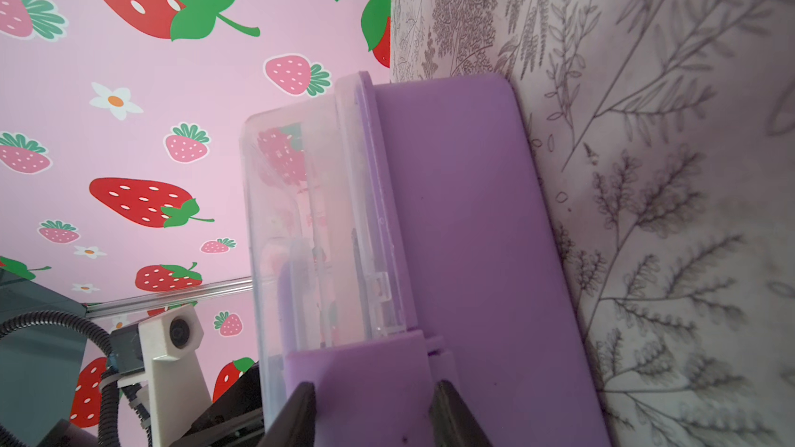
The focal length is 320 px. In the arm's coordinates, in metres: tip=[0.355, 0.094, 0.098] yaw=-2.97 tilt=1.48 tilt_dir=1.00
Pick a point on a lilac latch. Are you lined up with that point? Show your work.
Lilac latch: pixel (358, 375)
Spot straight below the gripper: (372, 401)
Offset right in the picture ≈ -0.008 m
Offset up in the picture ≈ 0.001 m
Picture right, in the arm's axes = (cos(yaw), sin(yaw)) = (cos(-2.97), sin(-2.97)) = (-0.985, -0.171)
Picture up, in the arm's axes = (-sin(yaw), cos(yaw)) = (0.171, -0.985)
Move = offset right × picture right + offset up × picture up = -0.008 × (-0.985, -0.171) + 0.001 × (0.171, -0.985) = (0.008, 0.000) m
Target = tip + move = (0.355, 0.094) + (0.008, 0.000) = (0.363, 0.094) m
Distance to move = √(0.008² + 0.000²) = 0.008 m
Lined up (within 0.02 m)? 0.008 < 0.02, so yes
